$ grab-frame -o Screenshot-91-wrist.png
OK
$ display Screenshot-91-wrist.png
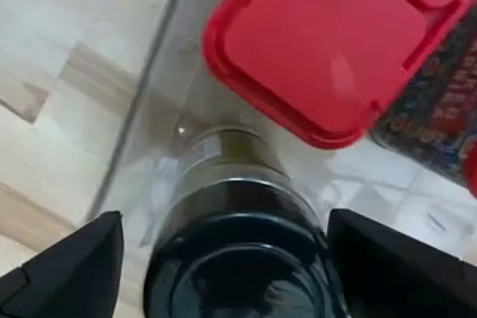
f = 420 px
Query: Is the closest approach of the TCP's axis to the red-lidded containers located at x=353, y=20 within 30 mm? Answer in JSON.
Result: {"value": false}
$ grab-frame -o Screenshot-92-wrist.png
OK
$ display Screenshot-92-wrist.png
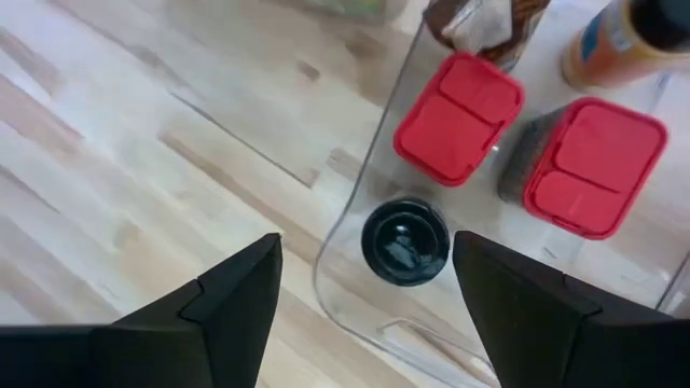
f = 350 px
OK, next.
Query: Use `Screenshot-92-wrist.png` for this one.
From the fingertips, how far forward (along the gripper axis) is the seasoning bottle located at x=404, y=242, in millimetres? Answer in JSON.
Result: {"value_mm": 56}
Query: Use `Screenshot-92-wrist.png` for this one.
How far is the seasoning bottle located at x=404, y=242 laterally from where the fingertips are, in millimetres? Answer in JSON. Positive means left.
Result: {"left_mm": -19}
